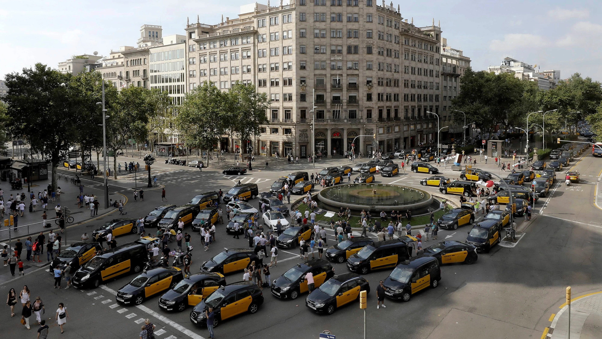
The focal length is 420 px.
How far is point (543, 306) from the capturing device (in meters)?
20.3

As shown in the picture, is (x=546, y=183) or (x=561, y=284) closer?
(x=561, y=284)

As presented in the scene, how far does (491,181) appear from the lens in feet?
111

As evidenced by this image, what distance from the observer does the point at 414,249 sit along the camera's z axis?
2919cm

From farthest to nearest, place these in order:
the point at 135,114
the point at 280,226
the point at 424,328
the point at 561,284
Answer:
the point at 135,114, the point at 280,226, the point at 561,284, the point at 424,328

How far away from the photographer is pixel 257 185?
173ft

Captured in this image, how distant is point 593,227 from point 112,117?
2256 inches

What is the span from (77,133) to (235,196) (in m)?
18.3

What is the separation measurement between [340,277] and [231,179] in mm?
40005

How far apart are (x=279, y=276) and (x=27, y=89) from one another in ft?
123

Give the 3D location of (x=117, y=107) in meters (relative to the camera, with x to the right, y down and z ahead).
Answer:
(-27.03, -9.11, 61.97)

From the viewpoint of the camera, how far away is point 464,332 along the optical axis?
1764cm

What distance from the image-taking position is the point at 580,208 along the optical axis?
41.4 meters

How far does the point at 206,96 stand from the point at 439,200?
146ft

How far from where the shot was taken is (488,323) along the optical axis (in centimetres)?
1847

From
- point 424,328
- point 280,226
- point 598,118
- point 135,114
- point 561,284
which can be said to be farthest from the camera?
point 598,118

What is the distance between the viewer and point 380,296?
65.1ft

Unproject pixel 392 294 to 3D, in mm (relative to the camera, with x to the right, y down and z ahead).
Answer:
(4469, 6068, 20516)

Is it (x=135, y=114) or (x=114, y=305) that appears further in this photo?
(x=135, y=114)

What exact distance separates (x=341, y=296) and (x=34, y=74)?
43.1 m

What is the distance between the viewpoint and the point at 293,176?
5247 centimetres

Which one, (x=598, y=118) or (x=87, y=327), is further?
(x=598, y=118)

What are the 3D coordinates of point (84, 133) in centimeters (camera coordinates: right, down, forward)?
(-2413, -401, 4700)
